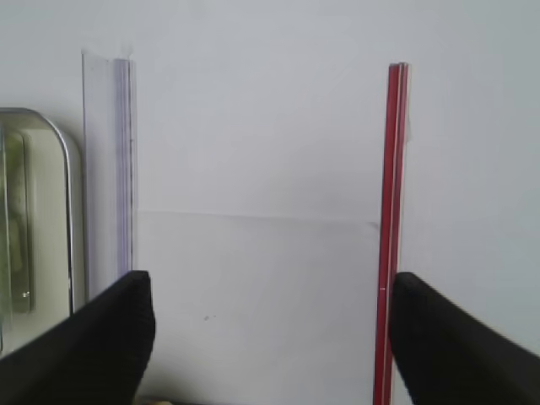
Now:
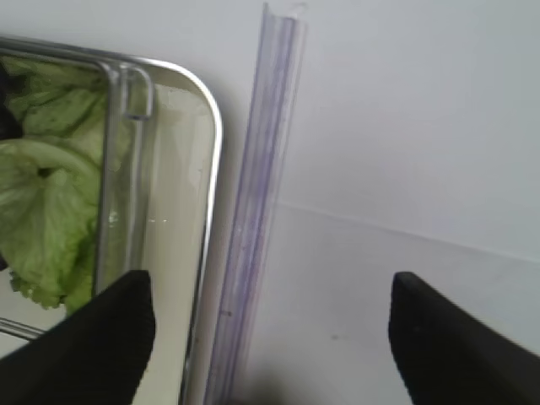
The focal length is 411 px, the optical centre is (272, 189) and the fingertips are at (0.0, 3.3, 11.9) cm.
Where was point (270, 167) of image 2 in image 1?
[126, 180]
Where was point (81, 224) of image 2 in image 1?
out of view
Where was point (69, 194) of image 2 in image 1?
out of view
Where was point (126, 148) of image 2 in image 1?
out of view
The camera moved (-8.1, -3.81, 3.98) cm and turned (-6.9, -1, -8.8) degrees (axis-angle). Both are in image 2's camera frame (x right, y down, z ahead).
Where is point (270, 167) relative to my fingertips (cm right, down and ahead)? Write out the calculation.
Match in image 1: (126, 180)
Lens distortion: small
Without the rotation = (126, 180) rotated by (6.9, 1, 8.8) degrees = (139, 109)
Shift in x = 139 - 270 = -131 px
Pixels from centre = 139 - 272 = -133 px
Depth = (focal length * move right - pixels from centre * move ahead) / shift = (411 * (-8.1) - (-133) * 3.98) / (-131) = (-3329.1 - (-529.34)) / (-131) = -2799.76 / (-131) = 21.4 cm
Right of the camera = (x - centre x) * depth / focal length = (270 - 272) * 21.4 / 411 = -0.1 cm
Down from the camera = (y - centre y) * depth / focal length = (167 - 189) * 21.4 / 411 = -1.1 cm
Offset = (right, down, depth) - fingertips = (-0.1, -1.1, 21.4) - (0.0, 3.3, 11.9) = (-0.1, -4.4, 9.5) cm
Is that point where the fingertips would close? no
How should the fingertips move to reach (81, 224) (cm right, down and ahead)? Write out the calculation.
Match in image 1: out of view, so can't triangulate
Depth ≈ 20.5 cm
Right of the camera = (x - centre x) * depth / focal length = (81 - 272) * 20.5 / 411 = -9.5 cm
Down from the camera = (y - centre y) * depth / focal length = (224 - 189) * 20.5 / 411 = 1.7 cm
Offset = (right, down, depth) - fingertips = (-9.5, 1.7, 20.5) - (0.0, 3.3, 11.9) = (-9.5, -1.6, 8.6) cm
Is that point where the fingertips would close? no
